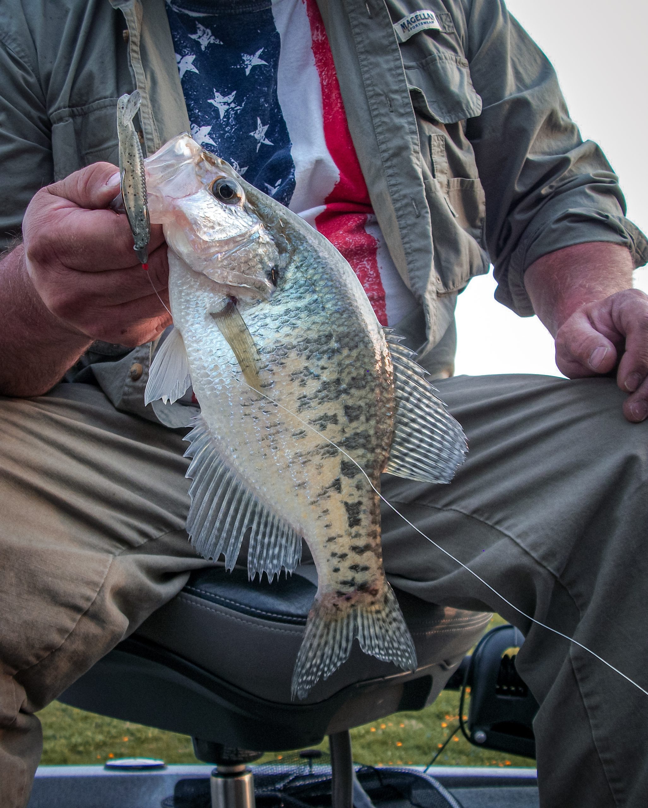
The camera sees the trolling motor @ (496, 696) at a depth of 44.7 inches.
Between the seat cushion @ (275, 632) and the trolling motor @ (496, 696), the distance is 17.0 inches.
